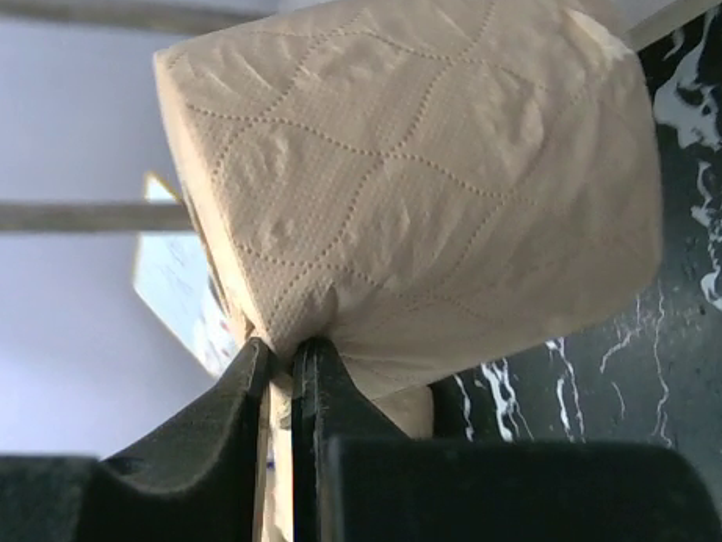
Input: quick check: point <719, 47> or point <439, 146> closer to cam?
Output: Point <439, 146>.
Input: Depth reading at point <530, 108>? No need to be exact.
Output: 140 millimetres.
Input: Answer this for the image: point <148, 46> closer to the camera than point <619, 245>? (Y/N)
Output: N.
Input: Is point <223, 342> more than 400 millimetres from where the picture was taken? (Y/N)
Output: Y.
